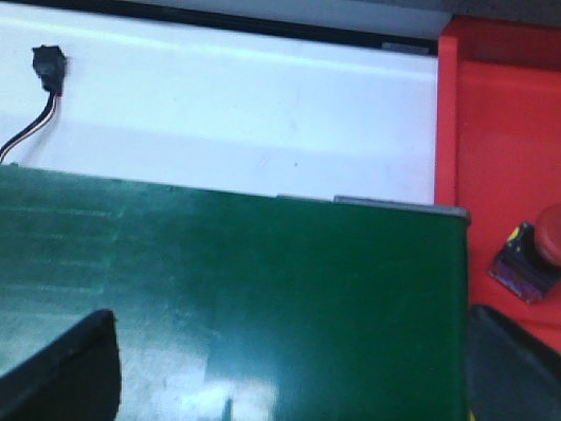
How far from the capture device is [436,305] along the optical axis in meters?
0.27

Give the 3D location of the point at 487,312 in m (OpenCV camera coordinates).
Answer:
(0.043, 0.021, 0.108)

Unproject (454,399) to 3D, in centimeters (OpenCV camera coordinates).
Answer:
(8.5, 9.3, 25.7)

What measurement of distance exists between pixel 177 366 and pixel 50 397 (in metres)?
0.18

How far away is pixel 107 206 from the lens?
11.55 inches

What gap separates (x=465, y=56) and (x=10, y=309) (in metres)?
0.37

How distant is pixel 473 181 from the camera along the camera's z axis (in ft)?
1.24

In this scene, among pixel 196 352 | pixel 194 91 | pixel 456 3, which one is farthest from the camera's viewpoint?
pixel 194 91

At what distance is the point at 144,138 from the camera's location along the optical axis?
0.39 metres

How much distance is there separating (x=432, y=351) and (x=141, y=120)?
265mm

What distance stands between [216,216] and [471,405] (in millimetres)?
199

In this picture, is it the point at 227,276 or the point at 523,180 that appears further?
the point at 523,180

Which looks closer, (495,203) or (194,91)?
(495,203)

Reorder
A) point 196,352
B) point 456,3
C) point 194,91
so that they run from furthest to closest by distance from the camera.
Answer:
1. point 194,91
2. point 456,3
3. point 196,352

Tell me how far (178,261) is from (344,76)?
8.58 inches

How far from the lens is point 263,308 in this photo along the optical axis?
10.75 inches

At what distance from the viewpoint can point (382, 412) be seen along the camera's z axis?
25.4cm

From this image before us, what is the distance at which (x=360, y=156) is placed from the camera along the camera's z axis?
38.8 centimetres

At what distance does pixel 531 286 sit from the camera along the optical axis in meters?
0.32

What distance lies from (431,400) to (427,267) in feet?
0.22

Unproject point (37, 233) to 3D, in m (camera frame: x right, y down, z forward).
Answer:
(-0.131, 0.012, 0.287)

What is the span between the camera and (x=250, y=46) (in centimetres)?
42.7

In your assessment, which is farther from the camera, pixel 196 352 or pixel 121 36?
pixel 121 36
